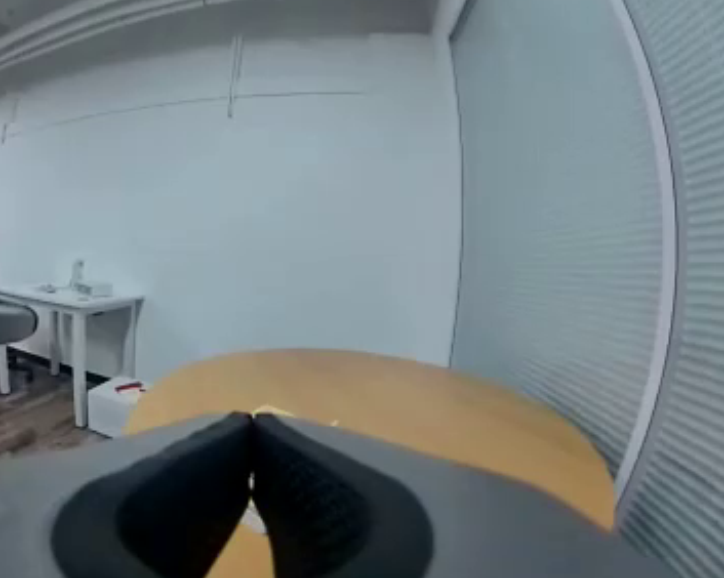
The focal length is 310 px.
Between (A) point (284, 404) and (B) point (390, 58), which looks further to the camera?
(B) point (390, 58)

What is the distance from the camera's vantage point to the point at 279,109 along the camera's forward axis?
5.796 feet

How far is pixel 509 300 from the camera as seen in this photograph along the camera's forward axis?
3.829ft

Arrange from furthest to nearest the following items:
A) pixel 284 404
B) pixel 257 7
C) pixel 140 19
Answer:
pixel 257 7 > pixel 140 19 > pixel 284 404

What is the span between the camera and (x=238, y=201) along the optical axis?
1773 millimetres

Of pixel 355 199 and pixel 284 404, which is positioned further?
pixel 355 199

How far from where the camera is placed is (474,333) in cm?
141.2

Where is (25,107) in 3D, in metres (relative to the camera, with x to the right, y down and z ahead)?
(-3.010, -1.743, 1.447)

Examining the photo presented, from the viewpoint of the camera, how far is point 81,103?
5.068 ft

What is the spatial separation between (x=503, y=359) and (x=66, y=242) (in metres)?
2.836

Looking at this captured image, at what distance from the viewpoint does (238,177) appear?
69.36 inches

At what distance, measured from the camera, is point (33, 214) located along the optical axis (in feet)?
5.100

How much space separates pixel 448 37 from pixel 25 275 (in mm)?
3637

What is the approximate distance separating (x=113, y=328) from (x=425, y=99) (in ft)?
8.729

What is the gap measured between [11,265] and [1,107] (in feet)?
5.997

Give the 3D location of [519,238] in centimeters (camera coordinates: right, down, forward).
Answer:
(56.8, -16.6, 111.7)

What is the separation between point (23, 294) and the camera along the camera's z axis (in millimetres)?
1077

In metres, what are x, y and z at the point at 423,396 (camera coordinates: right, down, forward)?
(0.169, 0.282, 0.839)

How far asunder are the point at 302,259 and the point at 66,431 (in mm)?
1774

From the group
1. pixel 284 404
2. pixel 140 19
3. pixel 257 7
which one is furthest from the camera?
pixel 257 7

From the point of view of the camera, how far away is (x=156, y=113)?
1652 mm

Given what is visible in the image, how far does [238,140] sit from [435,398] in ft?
5.972
